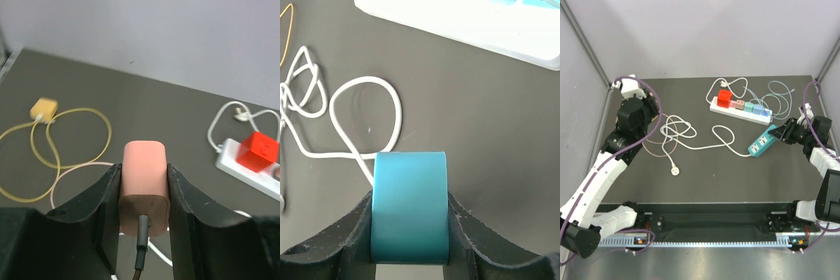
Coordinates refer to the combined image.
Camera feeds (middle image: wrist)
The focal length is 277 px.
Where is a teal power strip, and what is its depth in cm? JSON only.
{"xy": [409, 192], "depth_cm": 11.2}
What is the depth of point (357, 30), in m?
0.417
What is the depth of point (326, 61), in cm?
46.7
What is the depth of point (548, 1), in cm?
17.8
